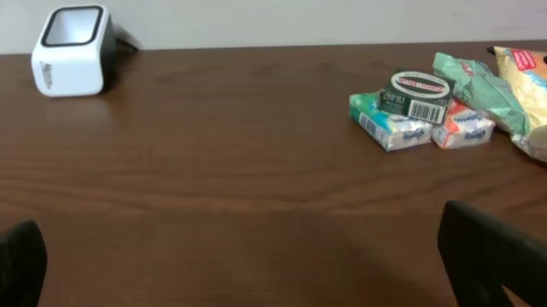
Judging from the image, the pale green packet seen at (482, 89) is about 115 mm long.
